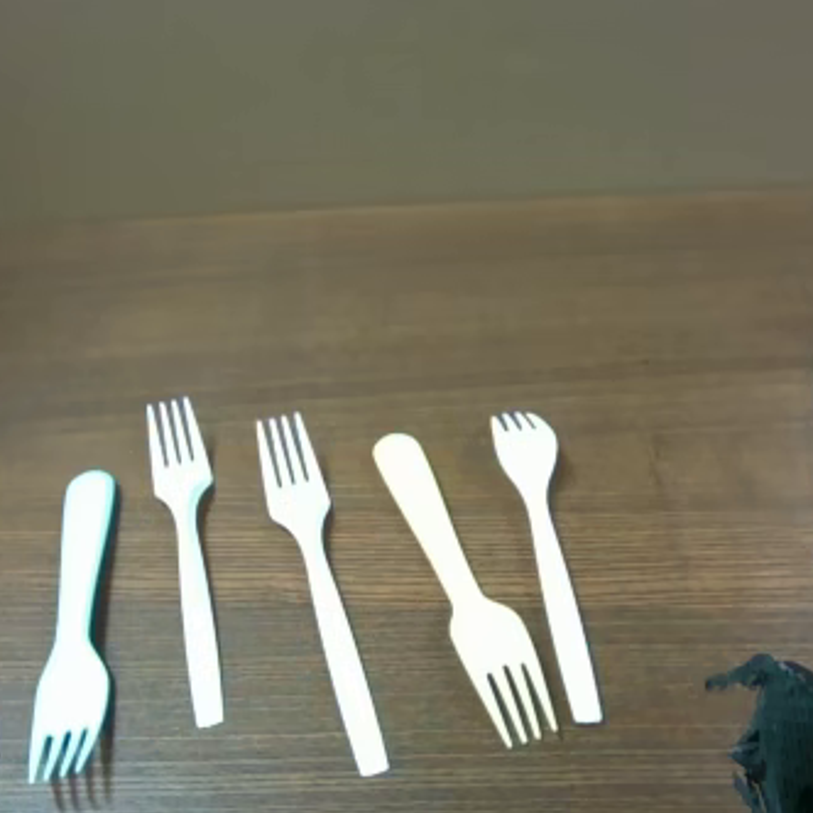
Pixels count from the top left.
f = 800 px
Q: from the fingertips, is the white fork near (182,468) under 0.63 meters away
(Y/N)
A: Y.
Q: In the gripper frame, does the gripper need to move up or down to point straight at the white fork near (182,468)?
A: down
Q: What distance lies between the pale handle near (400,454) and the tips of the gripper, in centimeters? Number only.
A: 27.7
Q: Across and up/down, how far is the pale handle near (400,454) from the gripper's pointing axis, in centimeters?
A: right by 1.1, down by 10.6
